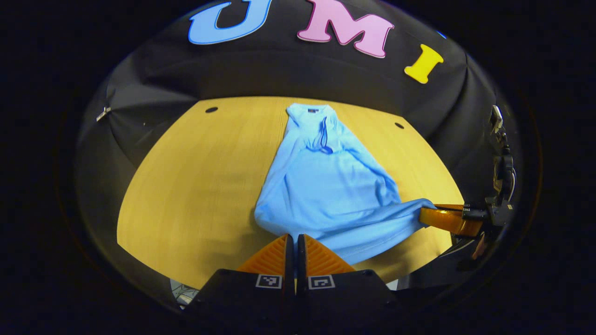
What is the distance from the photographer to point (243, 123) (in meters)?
0.414

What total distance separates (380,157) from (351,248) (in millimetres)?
323

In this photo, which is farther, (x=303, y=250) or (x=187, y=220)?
(x=187, y=220)

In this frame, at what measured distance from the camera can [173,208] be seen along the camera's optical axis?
209 millimetres

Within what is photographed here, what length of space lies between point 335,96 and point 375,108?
225 mm

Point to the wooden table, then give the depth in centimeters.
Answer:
[186,186], 24.8 centimeters

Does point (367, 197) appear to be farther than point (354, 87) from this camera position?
No

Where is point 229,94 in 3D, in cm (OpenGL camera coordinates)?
(-29.5, 37.6, -52.5)

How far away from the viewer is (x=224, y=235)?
0.657ft

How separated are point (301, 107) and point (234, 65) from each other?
327 millimetres

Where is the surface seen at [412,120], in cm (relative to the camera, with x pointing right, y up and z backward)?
(64.5, 31.9, -60.5)

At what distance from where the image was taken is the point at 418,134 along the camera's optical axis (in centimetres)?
54.3

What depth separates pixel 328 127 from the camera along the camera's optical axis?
405 millimetres

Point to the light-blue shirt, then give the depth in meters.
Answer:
(326,186), 0.286 meters

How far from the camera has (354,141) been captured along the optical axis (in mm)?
383

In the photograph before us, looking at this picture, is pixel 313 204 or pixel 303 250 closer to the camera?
pixel 303 250

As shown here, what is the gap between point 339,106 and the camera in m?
0.573

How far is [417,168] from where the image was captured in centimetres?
36.7

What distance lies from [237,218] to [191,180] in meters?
0.147
